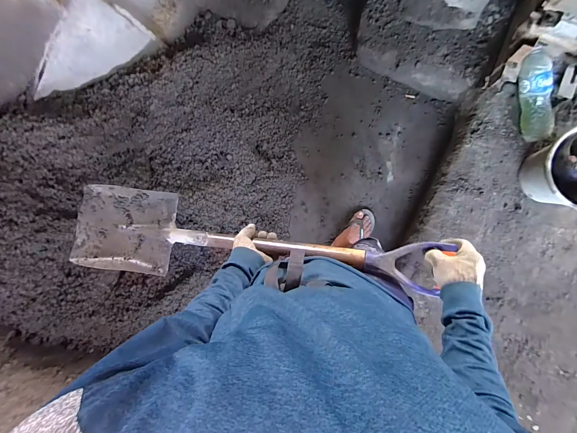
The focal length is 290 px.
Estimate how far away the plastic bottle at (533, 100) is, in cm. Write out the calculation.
Opposite edges: (534, 48), (538, 141)
True size ≈ 31.7 cm
Size in the image = √((538 - 534)² + (141 - 48)²) = 93 px
Depth = focal length · true size / size in the image = 290 · 31.7 / 93 = 98.8 cm
